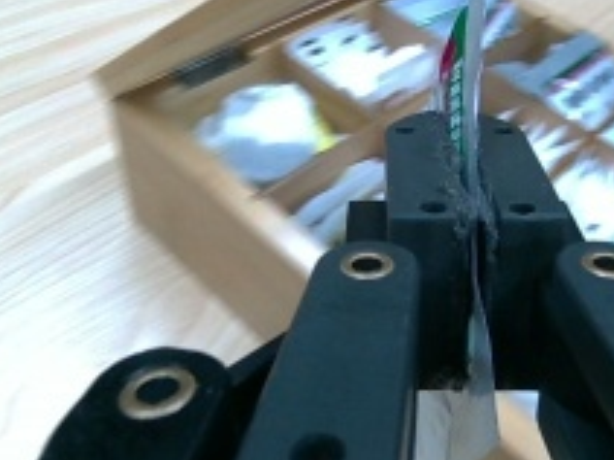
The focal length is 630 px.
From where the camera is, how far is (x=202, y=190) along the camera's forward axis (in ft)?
0.80

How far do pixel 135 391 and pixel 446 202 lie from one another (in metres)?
0.05

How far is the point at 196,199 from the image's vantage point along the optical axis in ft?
0.83

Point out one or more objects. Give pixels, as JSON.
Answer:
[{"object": "tea packet", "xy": [458, 80]}]

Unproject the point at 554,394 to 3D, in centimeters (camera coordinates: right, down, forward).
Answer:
(3.2, 2.1, 7.9)

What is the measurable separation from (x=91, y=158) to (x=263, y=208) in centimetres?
14.9

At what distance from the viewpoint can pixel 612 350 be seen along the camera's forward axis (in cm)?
6.0

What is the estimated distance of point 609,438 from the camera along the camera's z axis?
7.0 cm

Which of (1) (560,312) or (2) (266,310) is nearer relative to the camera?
(1) (560,312)

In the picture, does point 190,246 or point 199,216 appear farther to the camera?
point 190,246

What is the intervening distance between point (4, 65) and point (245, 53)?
0.18 m

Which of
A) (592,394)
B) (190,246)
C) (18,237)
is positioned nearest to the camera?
(592,394)

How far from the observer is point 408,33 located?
321mm

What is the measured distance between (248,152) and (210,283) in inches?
2.39

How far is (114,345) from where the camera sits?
27.8 cm

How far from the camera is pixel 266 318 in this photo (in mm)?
260

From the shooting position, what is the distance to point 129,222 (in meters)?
0.32

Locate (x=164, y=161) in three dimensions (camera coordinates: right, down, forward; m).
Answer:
(-0.054, -0.027, 0.256)
